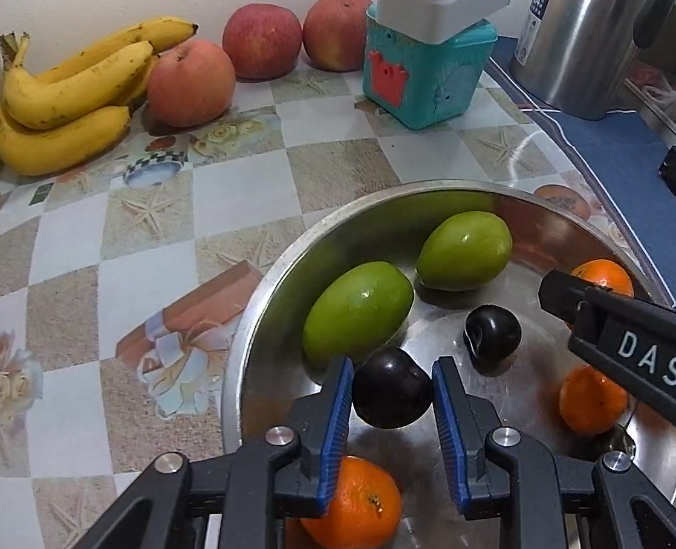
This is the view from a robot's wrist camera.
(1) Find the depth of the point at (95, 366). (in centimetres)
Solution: 17 cm.
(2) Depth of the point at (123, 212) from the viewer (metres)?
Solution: 0.22 m.
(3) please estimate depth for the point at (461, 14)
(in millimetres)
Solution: 174 mm.
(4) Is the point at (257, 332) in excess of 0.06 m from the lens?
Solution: Yes.
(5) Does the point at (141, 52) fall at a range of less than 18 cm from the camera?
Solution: No.
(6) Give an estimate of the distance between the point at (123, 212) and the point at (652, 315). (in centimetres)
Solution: 27 cm.
